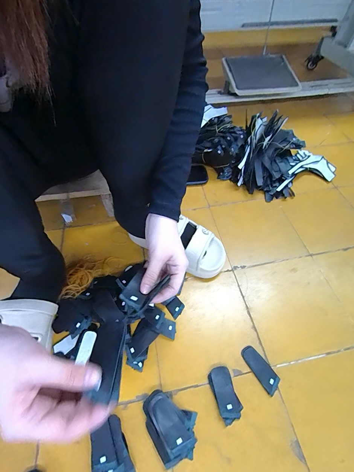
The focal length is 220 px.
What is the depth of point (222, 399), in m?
0.374
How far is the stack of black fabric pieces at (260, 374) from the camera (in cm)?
40.4
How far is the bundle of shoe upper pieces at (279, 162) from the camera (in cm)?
64.6
